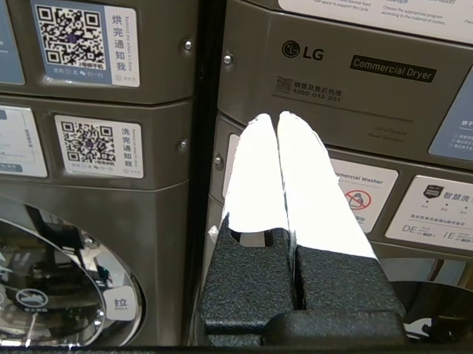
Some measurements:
Q1. Which side edge of the image, left or right, would the white instruction label at (101, 142) reach if pushed sideways along the longest route out?
A1. right

Q2. Sorting the image centre and the white instruction label at (101, 142) by x descending, which comes first, the centre or the object?
A2. the centre

Q3. If the photo were a map with north at the top, would the white instruction label at (101, 142) be south of the QR sticker at (69, 26)?
A3. yes

Q4. If the picture loses rows of pixels from its top, does the white instruction label at (101, 142) outlast the QR sticker at (69, 26)?
A4. yes

